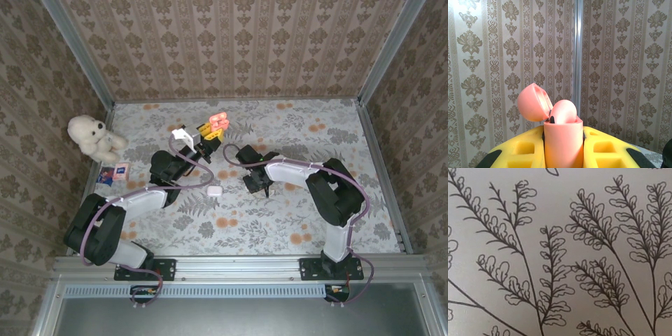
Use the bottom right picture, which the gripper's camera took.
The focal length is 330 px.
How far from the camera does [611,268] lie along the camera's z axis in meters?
0.087

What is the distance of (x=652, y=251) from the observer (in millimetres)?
87

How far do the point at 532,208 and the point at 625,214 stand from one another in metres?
0.024

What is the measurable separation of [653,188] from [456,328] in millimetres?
63

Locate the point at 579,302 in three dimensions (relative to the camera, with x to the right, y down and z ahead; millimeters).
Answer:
(5, 14, 88)

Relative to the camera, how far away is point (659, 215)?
0.284ft

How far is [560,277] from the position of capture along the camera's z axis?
0.286 ft

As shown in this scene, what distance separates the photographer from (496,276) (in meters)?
0.087

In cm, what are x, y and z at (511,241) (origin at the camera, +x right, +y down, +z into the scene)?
(-1.2, -0.2, 8.6)

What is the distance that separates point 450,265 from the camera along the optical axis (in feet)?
0.284

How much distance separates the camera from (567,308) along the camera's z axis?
8.8 cm

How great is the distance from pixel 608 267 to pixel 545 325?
0.023 meters

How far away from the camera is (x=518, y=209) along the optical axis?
3.38 inches

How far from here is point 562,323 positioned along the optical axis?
88mm

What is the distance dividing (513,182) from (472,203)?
0.011 m

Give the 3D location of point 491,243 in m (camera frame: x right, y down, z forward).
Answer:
(-0.017, -0.002, 0.086)
